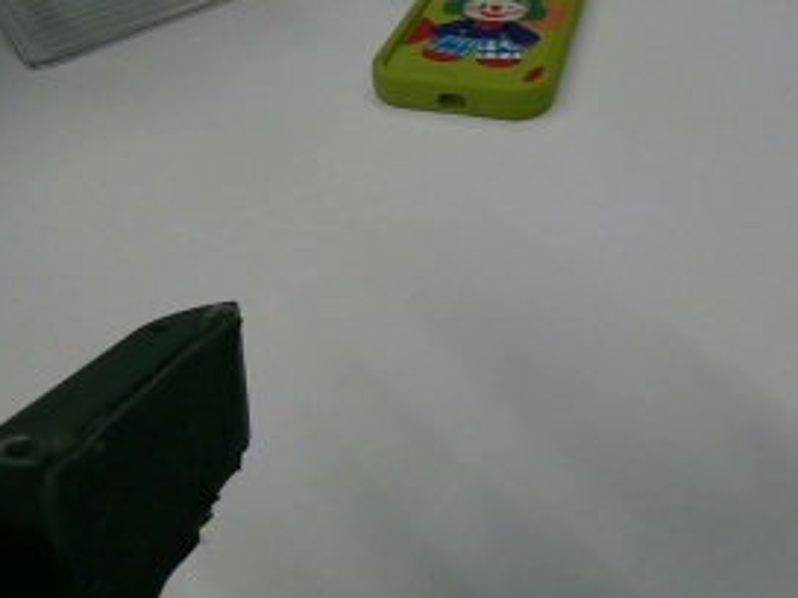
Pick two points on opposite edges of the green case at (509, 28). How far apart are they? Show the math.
Physical span ~ 7.6 cm
Endpoints: (405, 17), (571, 35)
Apparent span = sqrt((571 - 405)**2 + (35 - 17)**2) = 167 px
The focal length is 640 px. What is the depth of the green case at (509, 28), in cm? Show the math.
Depth = focal length * physical span / apparent span = 640 * 7.6 / 167 = 29.1 cm
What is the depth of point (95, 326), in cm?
19.1
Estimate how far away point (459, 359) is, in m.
0.179
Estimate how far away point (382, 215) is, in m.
0.220
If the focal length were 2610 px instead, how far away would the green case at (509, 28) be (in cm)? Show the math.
Depth = focal length * physical span / apparent span = 2610 * 7.6 / 167 = 118.8 cm
